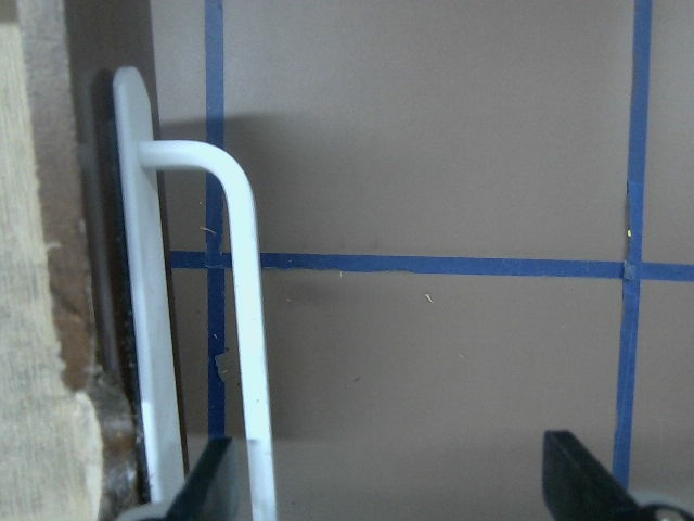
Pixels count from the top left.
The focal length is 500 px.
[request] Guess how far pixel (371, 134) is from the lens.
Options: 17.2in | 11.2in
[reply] 11.2in
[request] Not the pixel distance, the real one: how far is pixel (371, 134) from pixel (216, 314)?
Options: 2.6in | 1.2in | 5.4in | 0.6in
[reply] 5.4in
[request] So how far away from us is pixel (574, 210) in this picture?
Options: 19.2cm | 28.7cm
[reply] 28.7cm
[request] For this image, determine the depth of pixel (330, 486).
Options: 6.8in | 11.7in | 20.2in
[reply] 11.7in
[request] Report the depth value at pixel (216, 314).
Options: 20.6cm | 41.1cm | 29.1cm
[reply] 29.1cm
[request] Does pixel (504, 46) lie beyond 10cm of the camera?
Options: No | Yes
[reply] Yes
